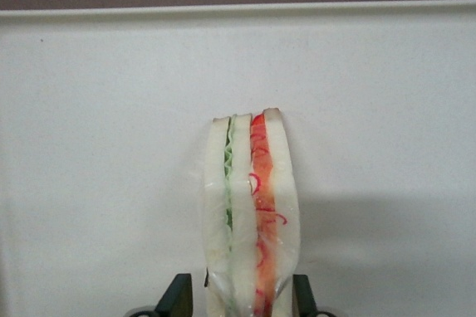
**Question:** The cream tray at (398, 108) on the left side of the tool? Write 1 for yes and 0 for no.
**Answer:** 0

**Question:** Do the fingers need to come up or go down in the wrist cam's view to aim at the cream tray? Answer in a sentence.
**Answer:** To line up on the cream tray, the camera view shows the gripper should go up.

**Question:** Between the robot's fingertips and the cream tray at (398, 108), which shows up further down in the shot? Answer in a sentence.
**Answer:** In the shot, the robot's fingertips appear further down.

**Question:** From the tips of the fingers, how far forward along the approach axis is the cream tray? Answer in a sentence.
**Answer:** Along where the gripper points, the separation between its tips and the cream tray is 7.4 centimetres.

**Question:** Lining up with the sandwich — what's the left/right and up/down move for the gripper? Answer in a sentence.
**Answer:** Getting the TCP in line with the sandwich takes 0.3 centimetres to the right and 3.5 centimetres up.

